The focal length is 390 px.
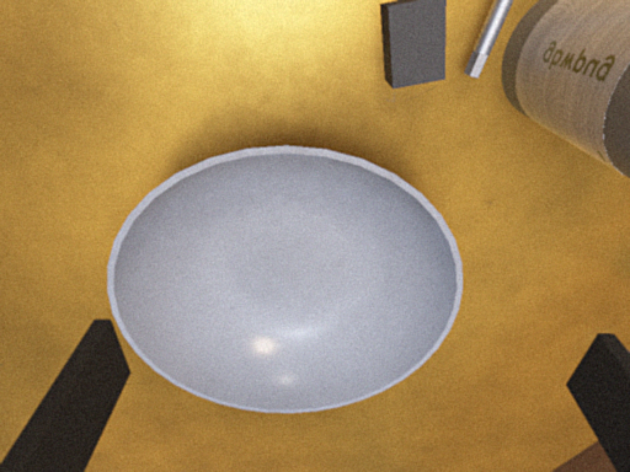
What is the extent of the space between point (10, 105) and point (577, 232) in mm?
318

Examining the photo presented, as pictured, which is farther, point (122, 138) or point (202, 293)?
point (202, 293)

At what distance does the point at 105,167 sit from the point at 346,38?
0.454 feet

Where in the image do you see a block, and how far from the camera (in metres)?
[414,41], 0.162 metres

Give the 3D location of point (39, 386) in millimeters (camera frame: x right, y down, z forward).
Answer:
(-210, 115, 301)

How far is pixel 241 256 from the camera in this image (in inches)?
9.32

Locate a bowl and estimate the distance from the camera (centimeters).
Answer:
(284, 279), 24.8 centimeters

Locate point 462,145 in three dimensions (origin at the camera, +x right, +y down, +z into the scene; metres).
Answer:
(0.078, -0.048, 0.208)

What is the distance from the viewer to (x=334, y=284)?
0.827 feet

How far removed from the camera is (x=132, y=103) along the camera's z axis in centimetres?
18.9

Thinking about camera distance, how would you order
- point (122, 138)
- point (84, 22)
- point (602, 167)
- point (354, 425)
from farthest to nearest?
point (354, 425)
point (602, 167)
point (122, 138)
point (84, 22)

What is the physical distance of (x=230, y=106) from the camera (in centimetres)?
19.2

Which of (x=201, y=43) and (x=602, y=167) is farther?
(x=602, y=167)

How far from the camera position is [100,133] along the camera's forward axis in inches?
7.74

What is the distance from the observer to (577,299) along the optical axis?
0.274 metres

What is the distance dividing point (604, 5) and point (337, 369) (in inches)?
8.93

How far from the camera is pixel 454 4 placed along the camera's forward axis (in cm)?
17.2

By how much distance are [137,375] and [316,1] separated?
0.916 feet

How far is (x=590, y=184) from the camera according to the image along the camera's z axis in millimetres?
225
